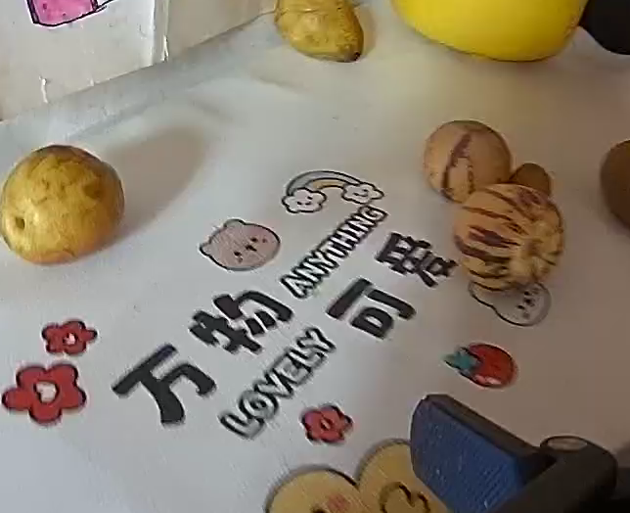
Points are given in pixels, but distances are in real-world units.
From the point at (596, 274) to the point at (259, 324) it is 19 cm.
In this image, the depth of the point at (622, 249) is roughly 40 cm.
The distance from the camera to the point at (259, 324) is 31 cm.
In the comparison between the point at (176, 178) and the point at (507, 231), the closer to the camera is the point at (507, 231).
The point at (596, 274) appears at a camera distance of 37 cm.
In the real scene, the point at (270, 151) and the point at (176, 178) are separated by 6 cm, point to point.
The z-distance from the camera to the point at (273, 153) is 42 cm.
Going straight from the point at (273, 153) to the point at (622, 249) covers 21 cm.
